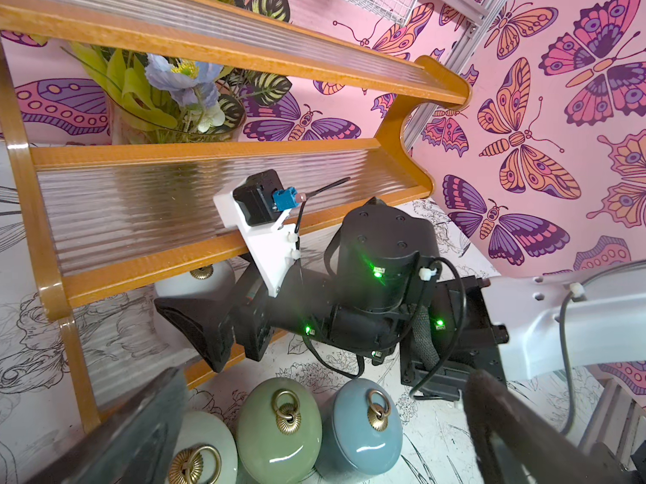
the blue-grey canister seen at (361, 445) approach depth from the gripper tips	0.081m
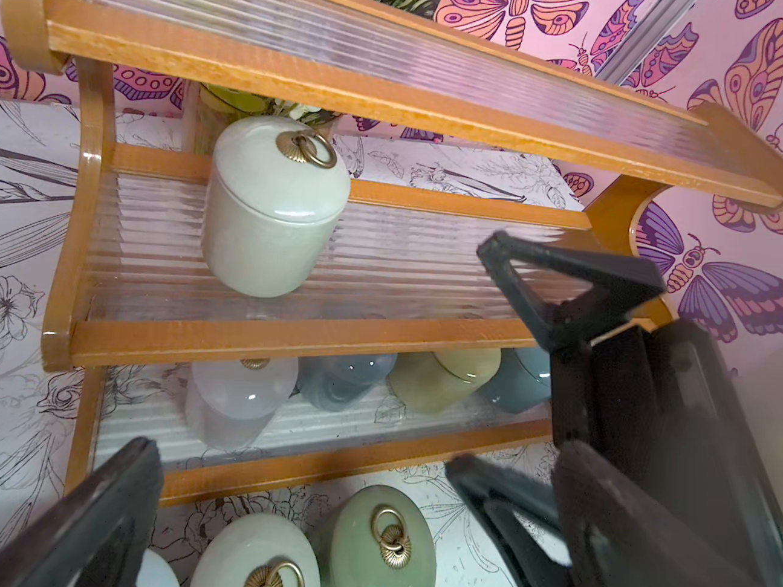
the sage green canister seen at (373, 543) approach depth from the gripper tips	0.082m
